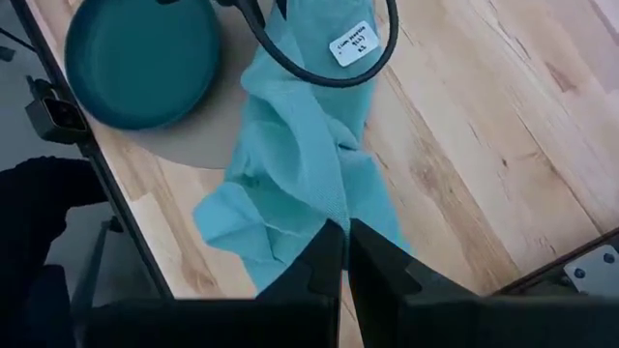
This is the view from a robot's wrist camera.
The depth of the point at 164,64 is 38.4 cm.
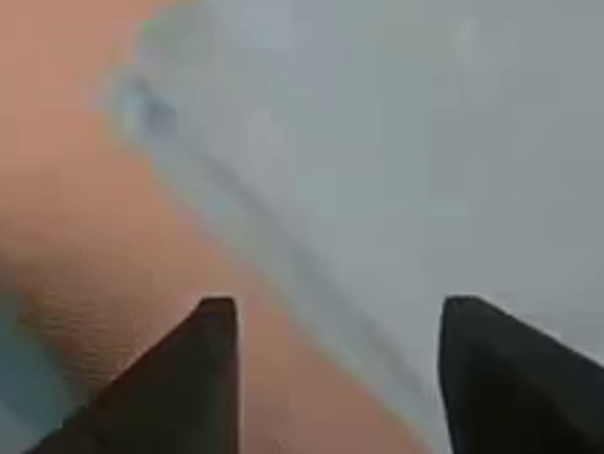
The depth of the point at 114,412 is 7.4 cm.
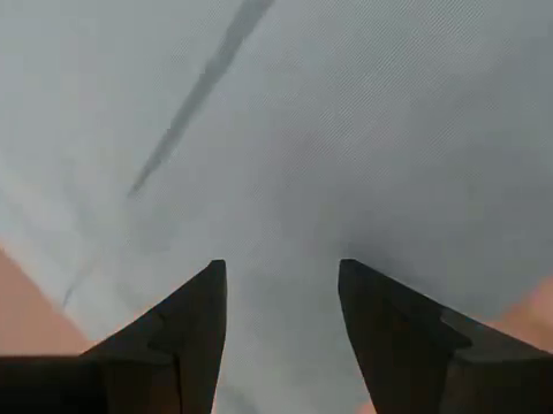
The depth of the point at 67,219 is 15.2 cm.
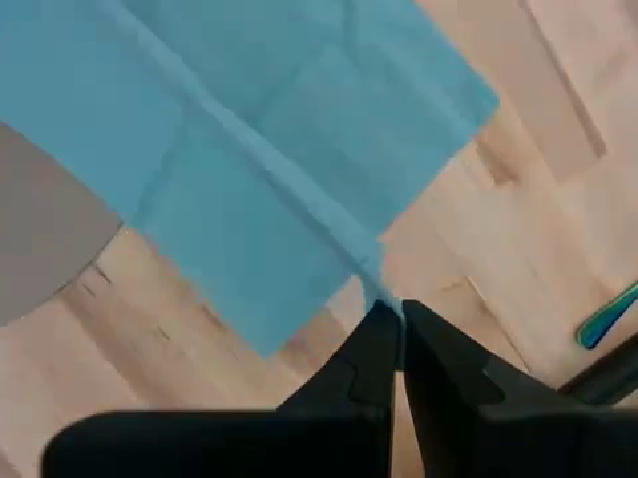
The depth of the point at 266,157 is 27.2 cm.
